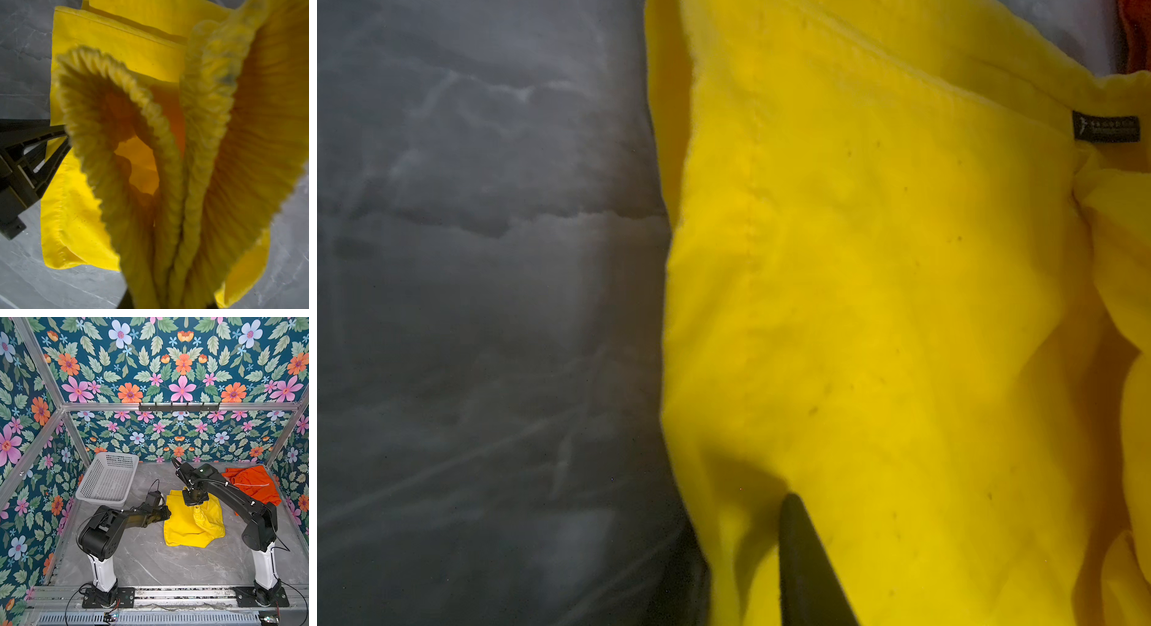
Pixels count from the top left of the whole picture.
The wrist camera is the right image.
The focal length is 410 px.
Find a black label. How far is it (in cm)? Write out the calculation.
Location: (1106, 128)
Edges: (1073, 126), (1139, 132)
Apparent size = √((1139 − 1073)² + (132 − 126)²) = 66 px
Real size ≈ 3.1 cm
Depth = focal length × real size / apparent size = 410 × 3.1 / 66 = 19.3 cm
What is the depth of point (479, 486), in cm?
7.5
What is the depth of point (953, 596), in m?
0.12
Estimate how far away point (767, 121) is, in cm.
9.1
